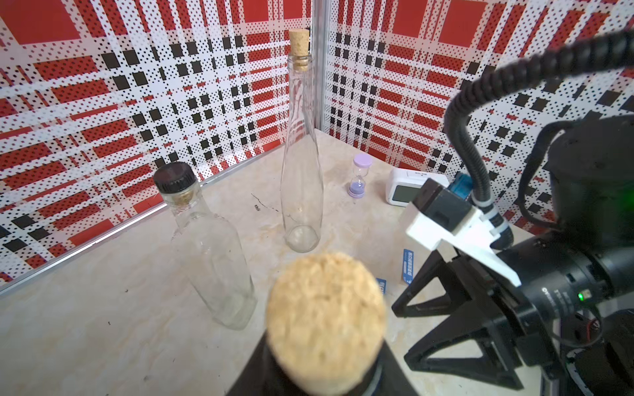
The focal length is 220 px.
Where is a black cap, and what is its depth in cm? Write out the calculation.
Position in the image: (175, 176)
Edges: (167, 164), (180, 191)
Size in pixels = sqrt((180 - 167)**2 + (191 - 164)**2) = 30 px
True size ~ 2.6 cm
Distance from the camera = focal length * true size / size in pixels = 220 * 2.6 / 30 = 19.1 cm
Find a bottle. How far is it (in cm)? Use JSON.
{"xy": [205, 241], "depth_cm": 22.2}
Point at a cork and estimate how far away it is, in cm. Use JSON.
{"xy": [298, 35], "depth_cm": 23.4}
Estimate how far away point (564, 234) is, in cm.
17.5
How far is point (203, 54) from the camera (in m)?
0.48
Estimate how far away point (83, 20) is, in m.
0.33
